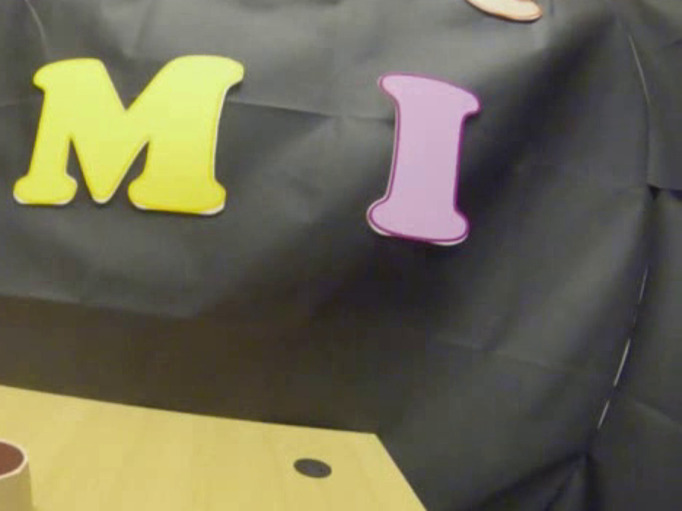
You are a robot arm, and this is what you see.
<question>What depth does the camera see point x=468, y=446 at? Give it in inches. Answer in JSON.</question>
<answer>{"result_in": 29.3}</answer>
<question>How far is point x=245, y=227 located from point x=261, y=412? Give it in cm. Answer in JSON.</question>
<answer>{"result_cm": 33.1}</answer>
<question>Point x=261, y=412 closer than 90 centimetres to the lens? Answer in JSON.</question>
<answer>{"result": true}</answer>
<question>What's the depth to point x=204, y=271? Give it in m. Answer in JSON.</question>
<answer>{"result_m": 0.686}</answer>
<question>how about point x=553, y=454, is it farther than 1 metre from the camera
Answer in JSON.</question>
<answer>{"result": false}</answer>
